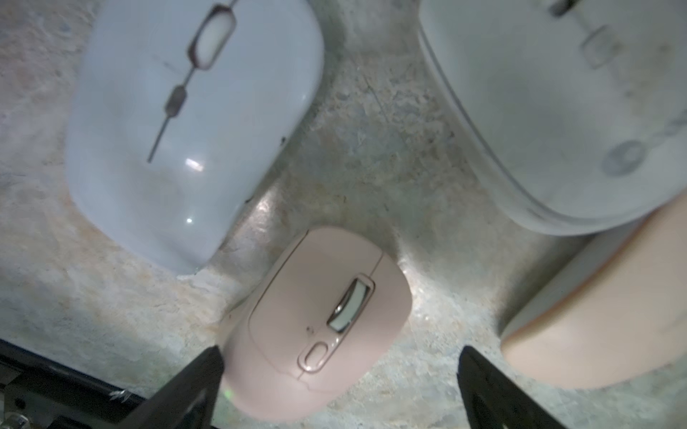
What does the pale pink mouse located at (316, 326) measure lengthwise, in millimetres?
=> 86mm
How far off is the flat peach-pink mouse located at (595, 315) from whoever took this picture, in millimetres?
=> 94mm
If you measured straight from the pale pink mouse located at (316, 326) to the counter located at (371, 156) with a ruler, what would you get, in millimetres?
=> 65mm
Depth to the whitish grey mouse located at (557, 111), please. Use millimetres.
=> 62mm
Which is closest to the camera between the pale pink mouse located at (316, 326) and the bluish-white mouse located at (193, 122)?
=> the bluish-white mouse
